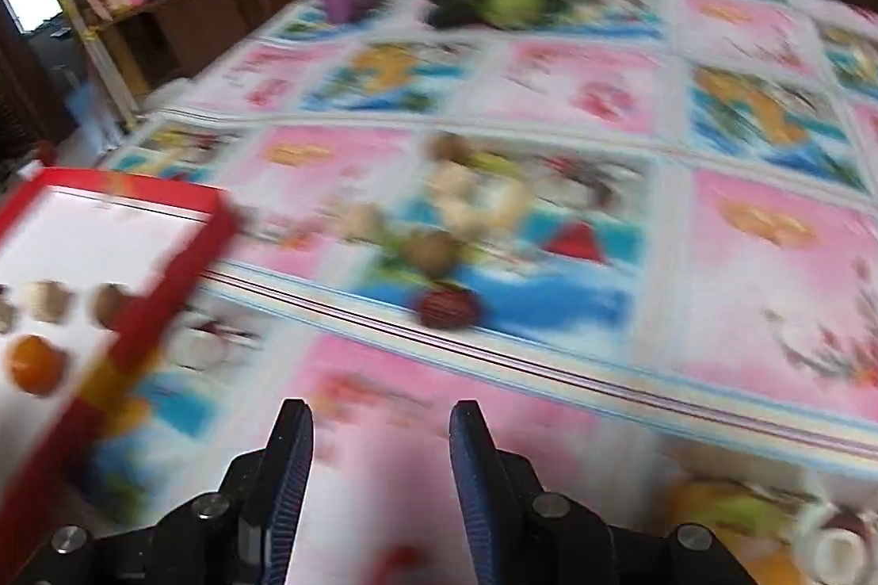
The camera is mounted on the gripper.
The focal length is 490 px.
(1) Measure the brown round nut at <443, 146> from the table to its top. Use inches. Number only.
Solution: 0.8
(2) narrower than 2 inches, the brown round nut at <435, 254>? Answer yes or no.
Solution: yes
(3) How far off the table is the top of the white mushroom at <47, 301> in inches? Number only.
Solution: 1.4
